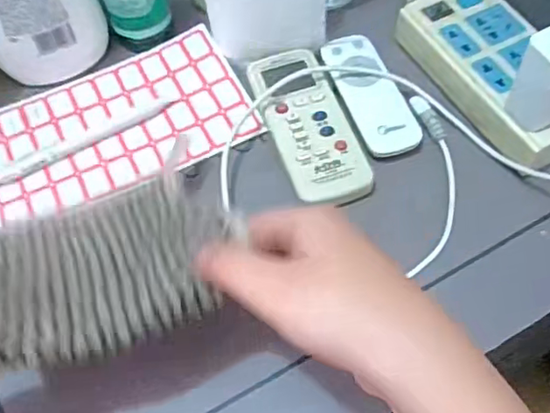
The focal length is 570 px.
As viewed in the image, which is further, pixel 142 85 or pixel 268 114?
pixel 142 85

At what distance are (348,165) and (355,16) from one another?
0.16m

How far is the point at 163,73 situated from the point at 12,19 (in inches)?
4.20

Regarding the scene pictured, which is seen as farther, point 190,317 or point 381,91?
point 381,91

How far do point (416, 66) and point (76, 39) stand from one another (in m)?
0.26

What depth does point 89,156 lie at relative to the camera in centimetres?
43.4

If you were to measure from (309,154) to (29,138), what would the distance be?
21.0 cm

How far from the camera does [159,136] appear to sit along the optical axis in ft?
1.44

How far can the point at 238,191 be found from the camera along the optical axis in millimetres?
413

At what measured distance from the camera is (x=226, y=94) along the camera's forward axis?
0.45 m

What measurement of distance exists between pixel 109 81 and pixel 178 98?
0.193 feet

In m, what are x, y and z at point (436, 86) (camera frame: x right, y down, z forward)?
(0.123, -0.090, 0.442)

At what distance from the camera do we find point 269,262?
0.24m

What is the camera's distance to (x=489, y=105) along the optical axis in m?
0.40

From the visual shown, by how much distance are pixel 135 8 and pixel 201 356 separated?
267 millimetres

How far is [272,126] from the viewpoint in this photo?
422 millimetres

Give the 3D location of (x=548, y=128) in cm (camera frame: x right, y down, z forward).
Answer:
(18.5, -5.2, 38.6)

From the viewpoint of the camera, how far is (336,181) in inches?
15.45

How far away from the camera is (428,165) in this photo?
41.0 cm

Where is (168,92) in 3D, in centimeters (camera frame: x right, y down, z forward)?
(-8.1, -8.6, 46.3)

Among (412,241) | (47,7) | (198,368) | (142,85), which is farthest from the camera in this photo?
(142,85)

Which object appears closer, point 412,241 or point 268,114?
point 412,241

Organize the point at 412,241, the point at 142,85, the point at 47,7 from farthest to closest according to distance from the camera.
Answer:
the point at 142,85 > the point at 47,7 > the point at 412,241
